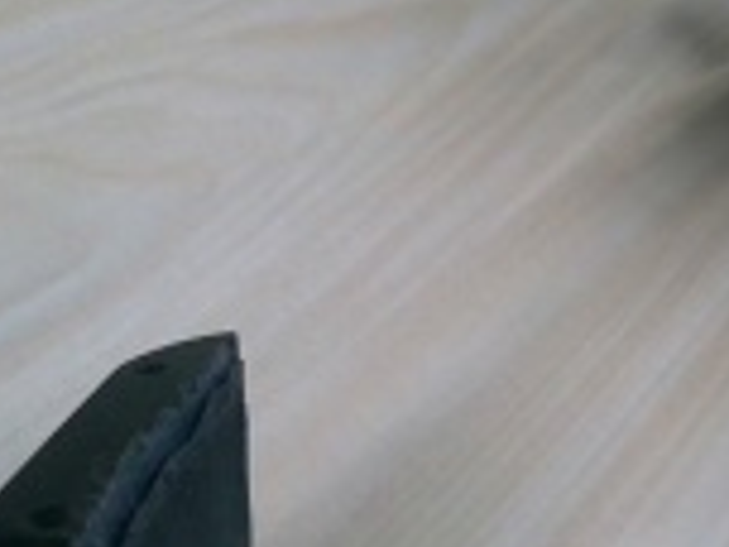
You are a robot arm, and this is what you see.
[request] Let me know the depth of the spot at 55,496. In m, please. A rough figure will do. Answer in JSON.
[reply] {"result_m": 0.07}
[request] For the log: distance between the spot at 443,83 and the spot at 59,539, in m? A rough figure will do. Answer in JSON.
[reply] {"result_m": 0.20}
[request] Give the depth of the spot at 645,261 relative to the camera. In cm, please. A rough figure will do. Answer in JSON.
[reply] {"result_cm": 24}
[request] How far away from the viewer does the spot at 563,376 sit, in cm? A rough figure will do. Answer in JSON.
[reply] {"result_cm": 21}
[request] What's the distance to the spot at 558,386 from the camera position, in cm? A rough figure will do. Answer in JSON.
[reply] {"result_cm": 21}
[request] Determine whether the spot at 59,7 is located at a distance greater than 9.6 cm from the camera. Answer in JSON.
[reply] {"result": true}
